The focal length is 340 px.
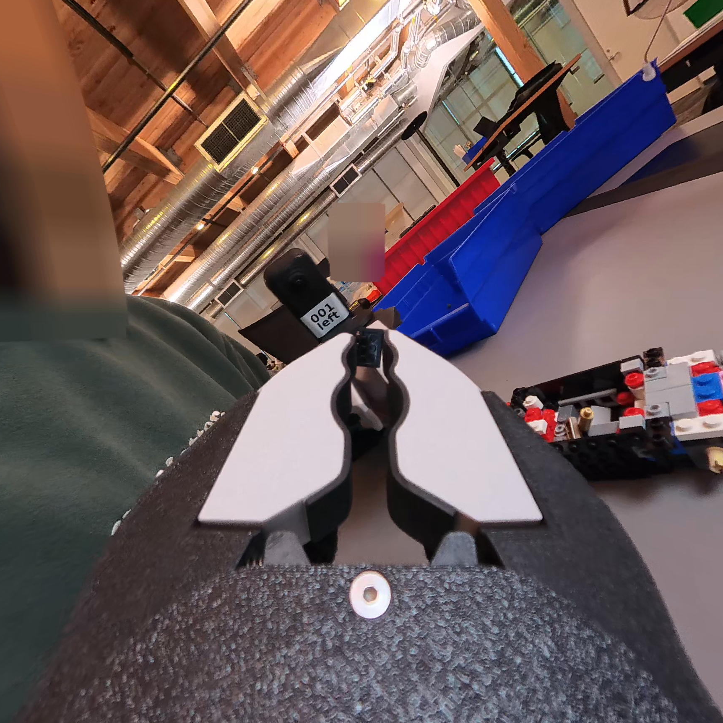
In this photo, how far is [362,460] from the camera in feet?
1.223

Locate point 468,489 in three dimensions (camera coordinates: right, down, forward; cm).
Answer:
(2.2, 2.6, 6.9)

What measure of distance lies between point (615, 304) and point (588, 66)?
21.408 ft

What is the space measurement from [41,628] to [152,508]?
16.5 cm

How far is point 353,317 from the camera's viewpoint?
1.041 ft

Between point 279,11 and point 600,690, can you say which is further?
point 279,11

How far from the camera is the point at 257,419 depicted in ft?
0.284

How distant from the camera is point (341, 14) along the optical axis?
3.110m

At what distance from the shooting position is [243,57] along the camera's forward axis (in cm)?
356.5

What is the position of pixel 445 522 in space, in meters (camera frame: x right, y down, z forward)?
(0.016, 0.031, 0.066)

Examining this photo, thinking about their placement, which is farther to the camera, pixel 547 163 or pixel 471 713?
pixel 547 163

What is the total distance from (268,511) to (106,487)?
0.697 feet

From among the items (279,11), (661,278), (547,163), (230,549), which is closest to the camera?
(230,549)

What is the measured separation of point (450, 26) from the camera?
4386mm

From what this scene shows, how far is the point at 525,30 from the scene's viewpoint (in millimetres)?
4833

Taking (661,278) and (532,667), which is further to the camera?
(661,278)

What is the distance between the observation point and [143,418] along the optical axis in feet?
0.874

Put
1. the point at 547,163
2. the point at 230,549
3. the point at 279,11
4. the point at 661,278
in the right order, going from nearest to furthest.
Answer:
the point at 230,549 → the point at 661,278 → the point at 547,163 → the point at 279,11

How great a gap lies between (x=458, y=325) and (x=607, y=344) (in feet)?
0.569

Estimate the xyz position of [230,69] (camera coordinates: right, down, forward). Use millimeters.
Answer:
(-1213, -2717, 3161)

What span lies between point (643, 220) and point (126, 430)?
513 millimetres

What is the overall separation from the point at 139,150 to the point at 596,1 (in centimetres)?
542.7

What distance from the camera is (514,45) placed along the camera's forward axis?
3.520 meters
